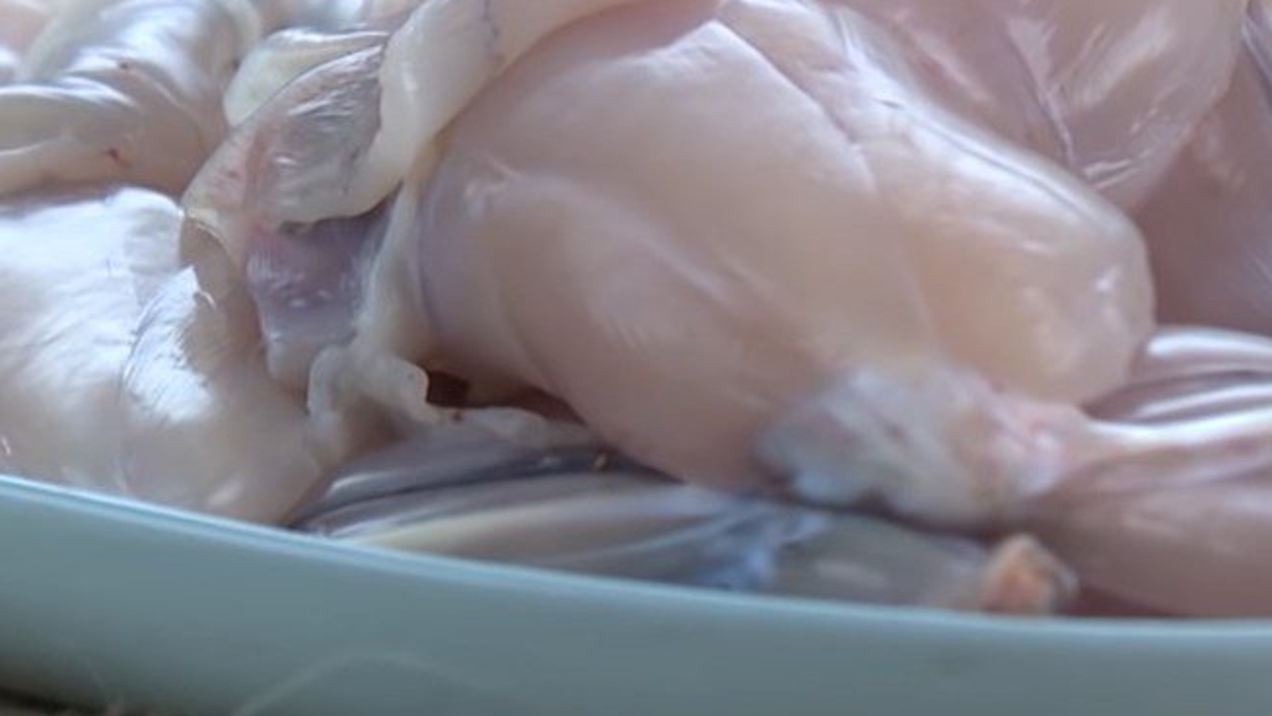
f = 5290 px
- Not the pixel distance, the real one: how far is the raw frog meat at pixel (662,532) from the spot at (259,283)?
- 3.9 centimeters.
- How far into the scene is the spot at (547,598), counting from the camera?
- 33.8 centimeters.
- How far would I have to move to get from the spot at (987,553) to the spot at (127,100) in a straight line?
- 9.0 centimeters.
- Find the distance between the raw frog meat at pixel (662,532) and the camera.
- 35.2 centimeters.
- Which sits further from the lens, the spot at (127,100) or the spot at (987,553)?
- The spot at (127,100).
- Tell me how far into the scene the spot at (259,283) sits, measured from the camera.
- 37.5 centimeters.
